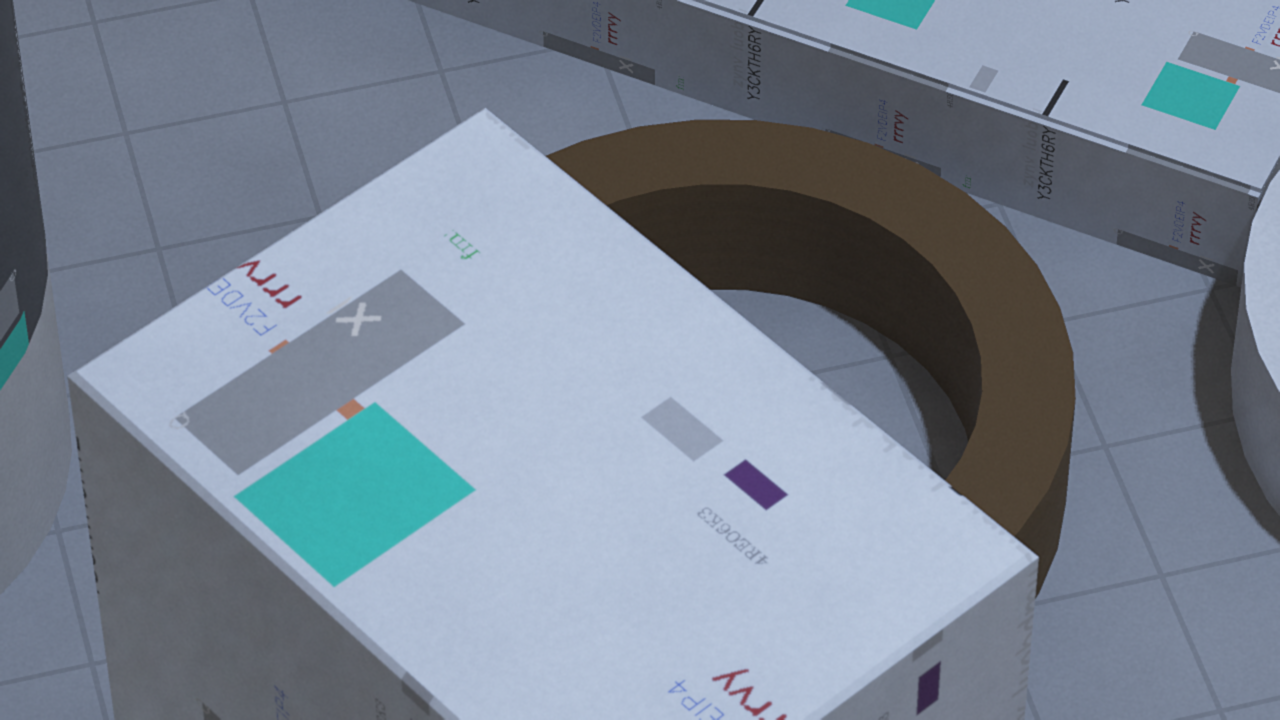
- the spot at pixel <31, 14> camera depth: 83 centimetres
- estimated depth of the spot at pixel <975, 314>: 75 centimetres
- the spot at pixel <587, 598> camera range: 55 centimetres
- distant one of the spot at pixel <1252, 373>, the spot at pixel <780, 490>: the spot at pixel <1252, 373>
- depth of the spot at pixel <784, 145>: 77 centimetres
